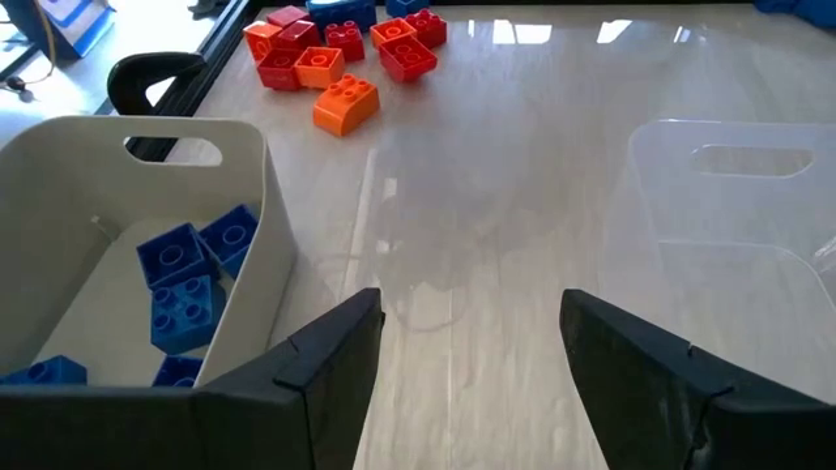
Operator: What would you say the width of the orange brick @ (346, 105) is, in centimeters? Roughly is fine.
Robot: 5 cm
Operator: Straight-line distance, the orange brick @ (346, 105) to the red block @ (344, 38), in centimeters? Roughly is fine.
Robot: 10 cm
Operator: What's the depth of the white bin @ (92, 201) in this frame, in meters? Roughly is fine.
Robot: 0.25 m
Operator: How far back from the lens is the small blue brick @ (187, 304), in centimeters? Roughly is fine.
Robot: 22 cm
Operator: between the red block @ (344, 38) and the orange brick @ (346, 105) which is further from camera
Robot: the red block
